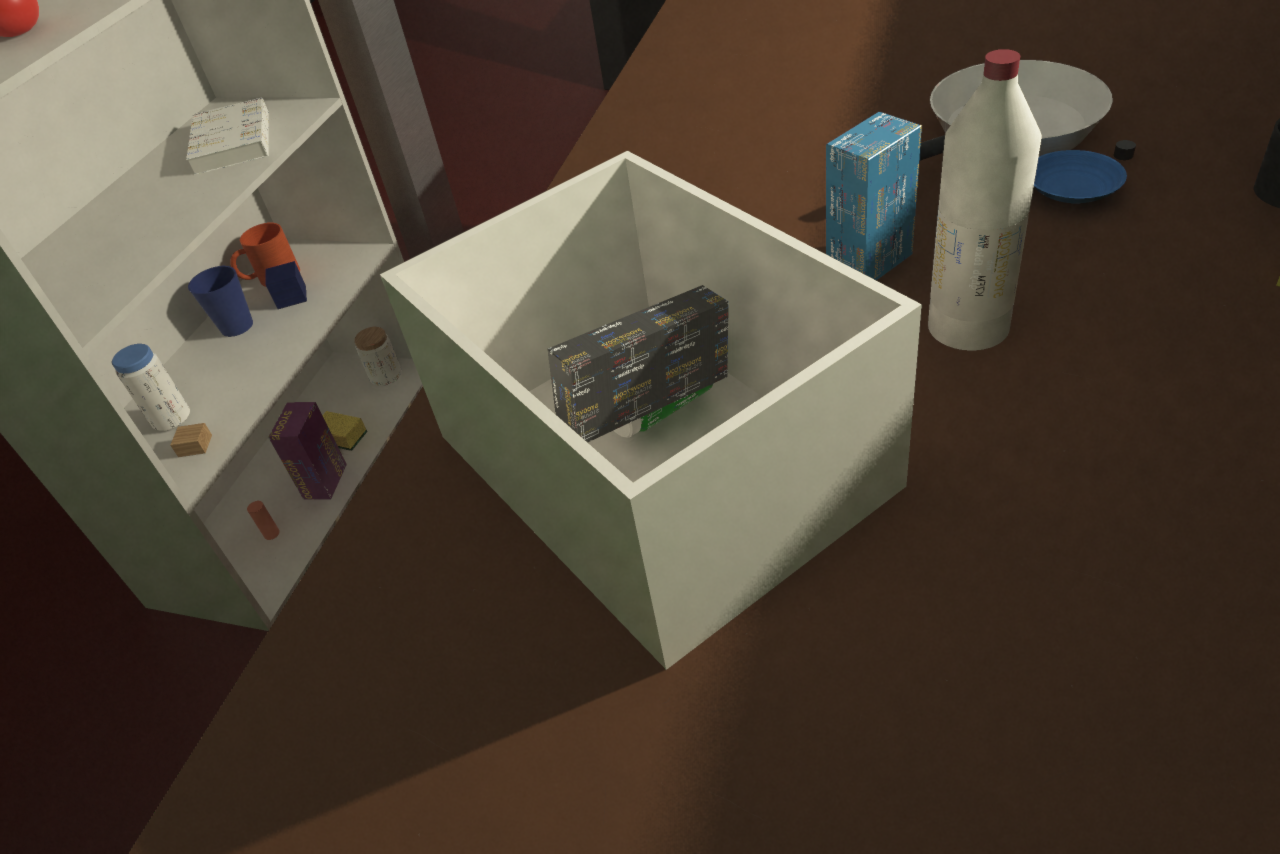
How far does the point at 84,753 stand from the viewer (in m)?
1.599

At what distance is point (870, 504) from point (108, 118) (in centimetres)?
144.5

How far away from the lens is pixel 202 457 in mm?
1588

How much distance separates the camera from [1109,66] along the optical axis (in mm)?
1477

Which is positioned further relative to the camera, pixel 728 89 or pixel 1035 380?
pixel 728 89

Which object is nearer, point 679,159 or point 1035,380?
point 1035,380

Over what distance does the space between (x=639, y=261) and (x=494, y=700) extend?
526 millimetres

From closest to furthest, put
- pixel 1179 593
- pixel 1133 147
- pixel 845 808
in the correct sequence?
pixel 845 808 < pixel 1179 593 < pixel 1133 147

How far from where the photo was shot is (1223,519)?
0.860 meters

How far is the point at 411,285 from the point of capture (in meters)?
0.940

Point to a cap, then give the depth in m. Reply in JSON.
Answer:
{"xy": [1124, 150], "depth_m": 1.279}

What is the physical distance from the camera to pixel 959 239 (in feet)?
3.203

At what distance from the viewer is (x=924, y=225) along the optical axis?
1.243 meters

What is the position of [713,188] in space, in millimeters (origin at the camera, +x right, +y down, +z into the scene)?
(105, -340, 1378)

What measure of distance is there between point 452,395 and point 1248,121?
1.145 metres

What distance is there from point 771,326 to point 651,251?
0.639ft

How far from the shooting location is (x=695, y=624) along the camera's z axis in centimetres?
81.8

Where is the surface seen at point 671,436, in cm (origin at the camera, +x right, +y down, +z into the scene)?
(3.3, 1.0, 102.4)
